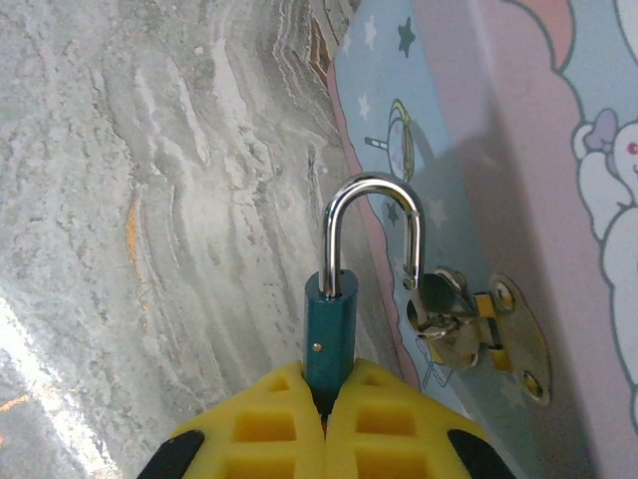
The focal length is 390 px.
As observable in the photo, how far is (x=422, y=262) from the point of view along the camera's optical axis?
0.084 meters

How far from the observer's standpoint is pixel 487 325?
76mm

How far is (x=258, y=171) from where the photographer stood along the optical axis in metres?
0.120

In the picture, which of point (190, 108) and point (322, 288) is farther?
point (190, 108)

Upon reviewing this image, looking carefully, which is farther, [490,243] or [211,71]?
[211,71]

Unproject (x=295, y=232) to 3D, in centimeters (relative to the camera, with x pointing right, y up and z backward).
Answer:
(-0.8, 0.2, -12.1)

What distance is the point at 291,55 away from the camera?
125mm

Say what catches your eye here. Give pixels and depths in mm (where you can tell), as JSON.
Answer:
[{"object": "tin", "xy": [519, 150]}, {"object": "padlock", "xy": [329, 334], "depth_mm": 80}, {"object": "hasp", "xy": [498, 334], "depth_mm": 74}, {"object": "desk", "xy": [149, 201], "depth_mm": 112}]

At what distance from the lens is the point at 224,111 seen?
4.67 inches

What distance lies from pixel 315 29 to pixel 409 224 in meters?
0.083

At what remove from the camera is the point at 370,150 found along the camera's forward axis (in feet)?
0.350

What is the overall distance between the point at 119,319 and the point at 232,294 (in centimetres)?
3.2

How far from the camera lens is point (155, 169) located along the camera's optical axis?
0.370ft

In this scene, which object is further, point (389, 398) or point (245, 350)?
point (245, 350)

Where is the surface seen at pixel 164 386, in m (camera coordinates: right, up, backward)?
(-0.044, -0.042, -0.110)

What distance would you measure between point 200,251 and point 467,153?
0.258ft

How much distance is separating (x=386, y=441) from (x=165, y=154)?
9.6 centimetres

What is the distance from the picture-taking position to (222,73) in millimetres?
119
